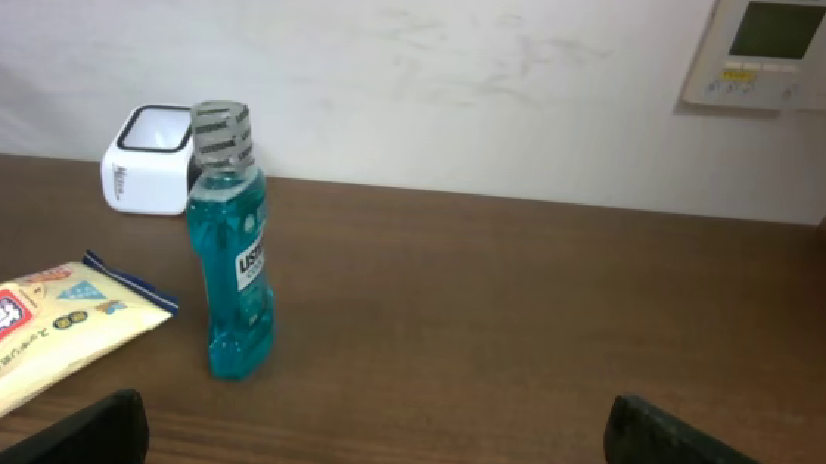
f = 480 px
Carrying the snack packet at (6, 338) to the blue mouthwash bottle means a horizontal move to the right in the frame.
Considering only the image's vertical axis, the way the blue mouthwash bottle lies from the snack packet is up.
